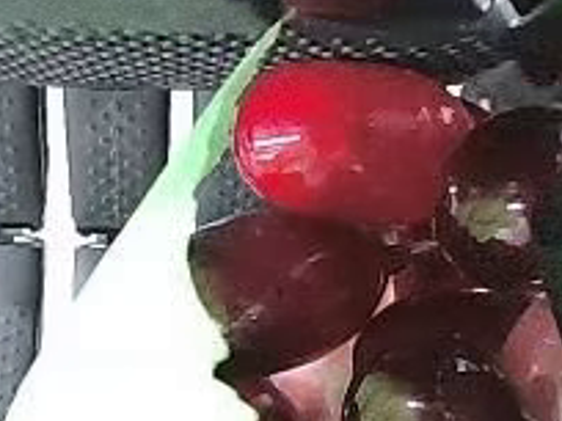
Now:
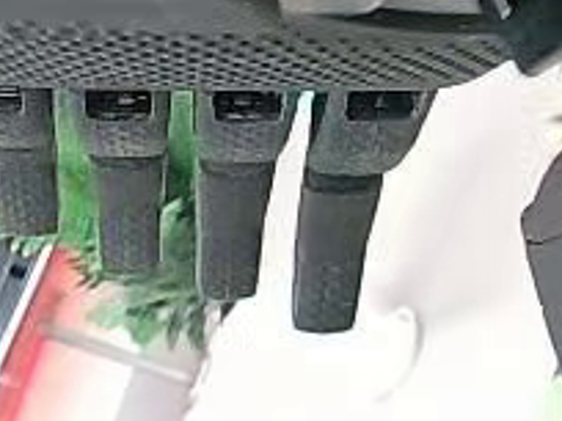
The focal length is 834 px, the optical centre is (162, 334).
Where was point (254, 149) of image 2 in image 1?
moved
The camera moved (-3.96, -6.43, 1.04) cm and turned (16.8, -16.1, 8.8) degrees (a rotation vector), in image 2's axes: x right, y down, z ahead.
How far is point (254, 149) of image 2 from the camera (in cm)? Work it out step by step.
In image 1: it moved, so can't triangulate
Depth by eye ~ 13.9 cm
